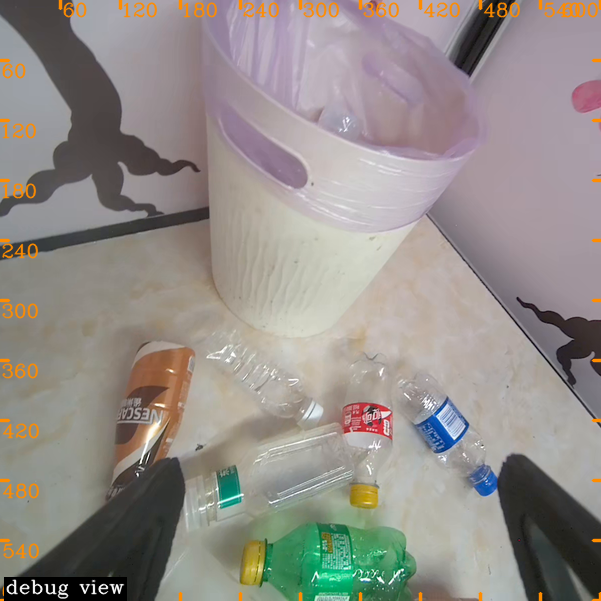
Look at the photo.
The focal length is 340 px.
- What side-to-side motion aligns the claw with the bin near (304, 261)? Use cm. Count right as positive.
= -2.9
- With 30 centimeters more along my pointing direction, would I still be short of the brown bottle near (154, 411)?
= No.
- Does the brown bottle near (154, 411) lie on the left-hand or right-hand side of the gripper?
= left
